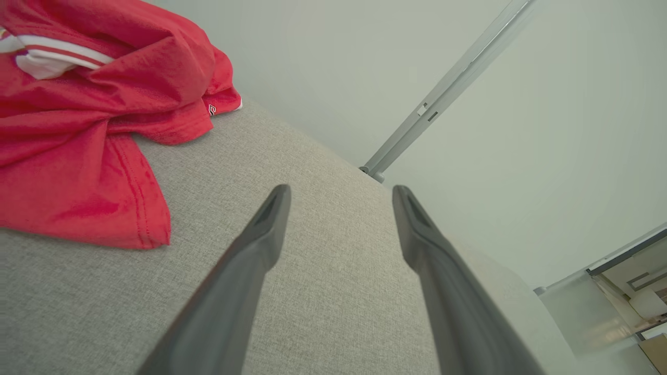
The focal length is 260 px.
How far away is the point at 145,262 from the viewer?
0.172 m

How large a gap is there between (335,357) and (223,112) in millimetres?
300

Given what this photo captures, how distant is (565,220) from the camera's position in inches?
35.16

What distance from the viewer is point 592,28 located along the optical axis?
576 millimetres

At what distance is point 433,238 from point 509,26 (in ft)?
2.480

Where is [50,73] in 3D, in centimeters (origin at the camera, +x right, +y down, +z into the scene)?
(-21.4, -8.0, 18.0)

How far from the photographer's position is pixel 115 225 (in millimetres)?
163

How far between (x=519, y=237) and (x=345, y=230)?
3.143 feet

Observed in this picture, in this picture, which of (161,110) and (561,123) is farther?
(561,123)

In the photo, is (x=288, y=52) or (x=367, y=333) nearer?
(x=367, y=333)

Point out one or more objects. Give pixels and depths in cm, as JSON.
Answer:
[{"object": "garment", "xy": [78, 135], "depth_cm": 18.7}]

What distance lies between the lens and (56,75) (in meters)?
0.186

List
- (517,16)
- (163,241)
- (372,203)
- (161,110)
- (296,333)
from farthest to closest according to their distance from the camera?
1. (517,16)
2. (372,203)
3. (161,110)
4. (296,333)
5. (163,241)

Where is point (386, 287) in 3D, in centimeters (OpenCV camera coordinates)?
(6.0, 12.2, 28.5)

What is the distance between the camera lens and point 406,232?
0.086m

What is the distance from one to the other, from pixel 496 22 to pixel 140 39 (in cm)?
72.0

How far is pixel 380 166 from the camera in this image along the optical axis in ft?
2.741

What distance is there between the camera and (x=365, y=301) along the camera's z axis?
0.256 m
